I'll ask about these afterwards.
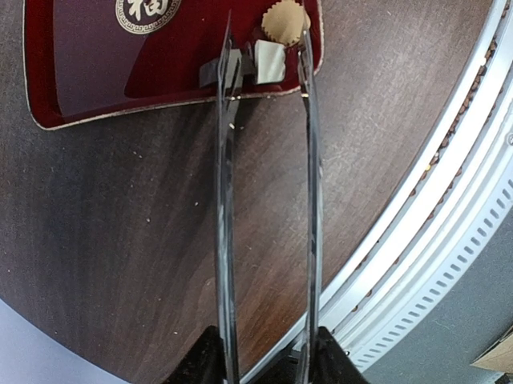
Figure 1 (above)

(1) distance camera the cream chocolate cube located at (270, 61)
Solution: 142 mm
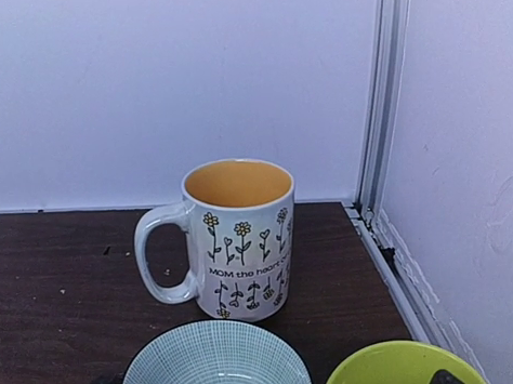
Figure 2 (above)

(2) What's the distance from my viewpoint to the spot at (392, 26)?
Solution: 406 mm
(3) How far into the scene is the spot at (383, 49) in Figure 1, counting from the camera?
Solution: 156 mm
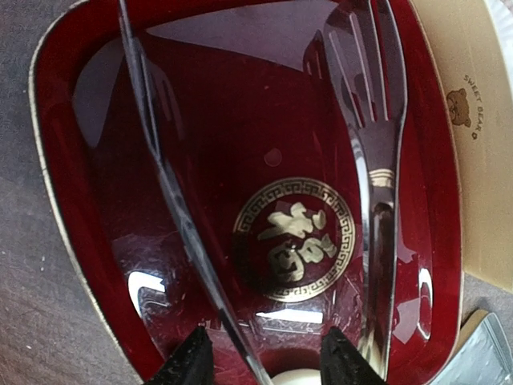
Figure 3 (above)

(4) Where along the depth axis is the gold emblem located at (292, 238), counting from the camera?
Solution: 113 mm
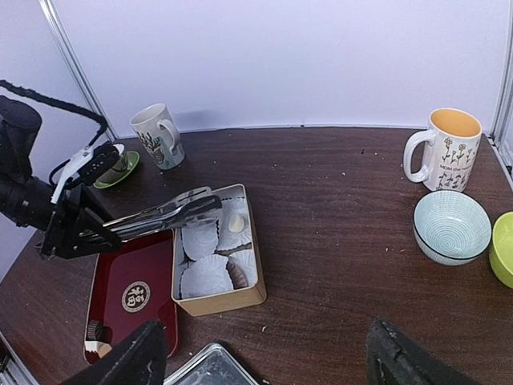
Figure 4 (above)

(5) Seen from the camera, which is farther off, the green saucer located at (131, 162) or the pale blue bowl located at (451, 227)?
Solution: The green saucer
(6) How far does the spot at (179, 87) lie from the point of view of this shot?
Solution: 675 mm
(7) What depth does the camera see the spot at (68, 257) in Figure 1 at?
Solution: 241 mm
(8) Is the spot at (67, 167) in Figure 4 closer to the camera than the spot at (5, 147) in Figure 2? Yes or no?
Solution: Yes
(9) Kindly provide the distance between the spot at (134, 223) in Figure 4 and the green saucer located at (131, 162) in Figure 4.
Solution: 399 mm
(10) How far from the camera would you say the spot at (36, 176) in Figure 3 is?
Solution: 92 mm
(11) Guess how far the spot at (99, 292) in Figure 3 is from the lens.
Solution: 87 mm
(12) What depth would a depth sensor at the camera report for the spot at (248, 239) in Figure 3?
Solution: 110 mm
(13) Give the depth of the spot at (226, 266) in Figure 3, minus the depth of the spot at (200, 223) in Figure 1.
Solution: -105 mm
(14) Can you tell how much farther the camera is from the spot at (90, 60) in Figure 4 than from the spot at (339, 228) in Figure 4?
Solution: 295 mm
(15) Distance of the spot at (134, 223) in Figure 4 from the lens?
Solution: 325 mm
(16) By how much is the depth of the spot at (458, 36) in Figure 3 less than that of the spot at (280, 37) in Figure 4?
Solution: 424 mm
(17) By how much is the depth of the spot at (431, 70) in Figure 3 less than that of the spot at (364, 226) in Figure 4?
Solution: 286 mm
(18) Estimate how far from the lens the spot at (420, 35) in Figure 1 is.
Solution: 148 mm
